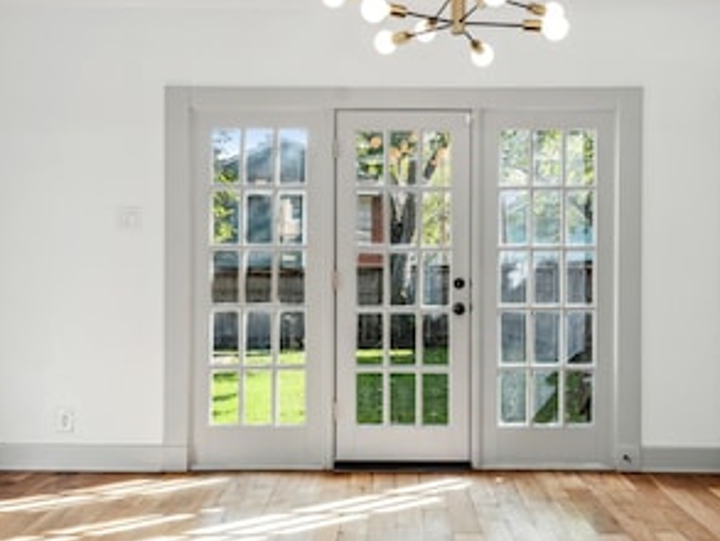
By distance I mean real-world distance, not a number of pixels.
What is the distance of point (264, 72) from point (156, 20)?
684 mm

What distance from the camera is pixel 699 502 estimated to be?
4639mm

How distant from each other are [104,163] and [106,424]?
58.7 inches

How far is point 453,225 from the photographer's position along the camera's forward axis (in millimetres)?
5431

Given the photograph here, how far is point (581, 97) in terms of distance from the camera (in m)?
5.33

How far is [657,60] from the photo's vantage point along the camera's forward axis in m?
5.31

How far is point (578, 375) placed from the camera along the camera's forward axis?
17.7ft

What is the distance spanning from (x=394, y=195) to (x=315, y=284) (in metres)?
0.68

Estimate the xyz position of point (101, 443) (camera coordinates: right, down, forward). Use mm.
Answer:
(-1470, 991, 5453)

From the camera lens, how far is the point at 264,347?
18.0ft

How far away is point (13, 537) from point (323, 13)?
3194 mm

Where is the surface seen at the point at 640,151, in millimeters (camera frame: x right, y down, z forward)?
(1598, -678, 5301)

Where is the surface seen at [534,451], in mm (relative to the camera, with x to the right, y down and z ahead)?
(1011, 1043, 5402)

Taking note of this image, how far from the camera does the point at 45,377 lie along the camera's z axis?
5466mm

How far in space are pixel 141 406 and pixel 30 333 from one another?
757 mm

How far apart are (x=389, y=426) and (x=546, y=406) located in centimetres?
92

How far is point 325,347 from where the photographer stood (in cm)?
544

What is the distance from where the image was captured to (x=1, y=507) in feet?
15.3
